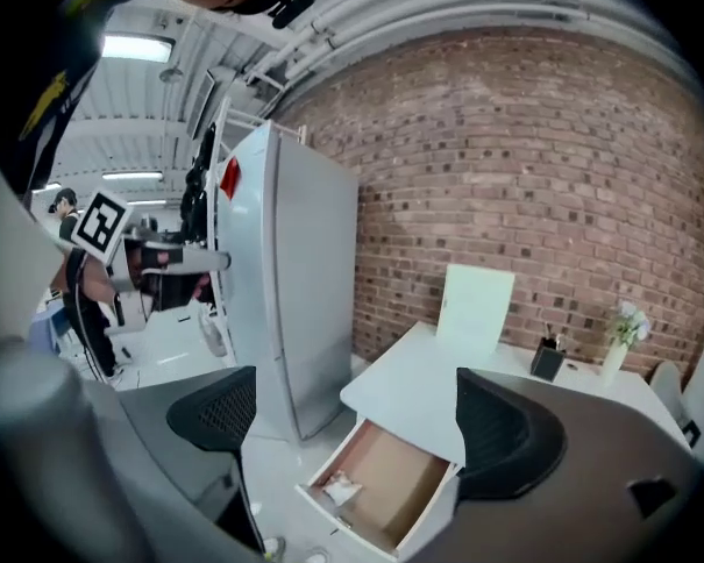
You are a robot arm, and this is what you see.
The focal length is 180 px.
Operator: Which object lies further away from the lens, the spot at pixel 336,436 or the white desk near 424,386?
a) the spot at pixel 336,436 b) the white desk near 424,386
Robot: a
Operator: Let me know the depth of the spot at pixel 250,230.
a) 524 millimetres b) 233 millimetres c) 349 millimetres d) 785 millimetres
Robot: a
Operator: How far is the tall grey fridge near 284,316 from the spot at pixel 336,436?
a) 1562 millimetres b) 425 millimetres c) 815 millimetres d) 222 millimetres
Robot: c
